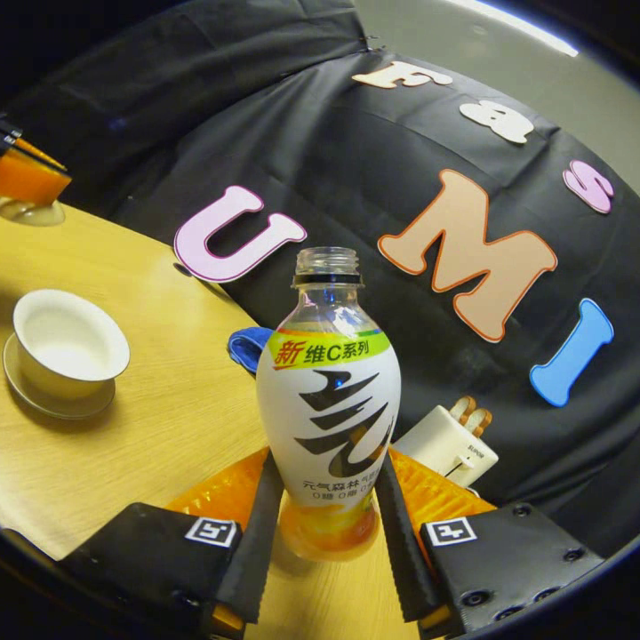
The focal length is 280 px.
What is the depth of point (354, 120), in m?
0.670
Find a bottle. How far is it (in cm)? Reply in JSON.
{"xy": [329, 383], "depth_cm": 9.1}
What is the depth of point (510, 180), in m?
0.592
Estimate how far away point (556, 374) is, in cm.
54.8
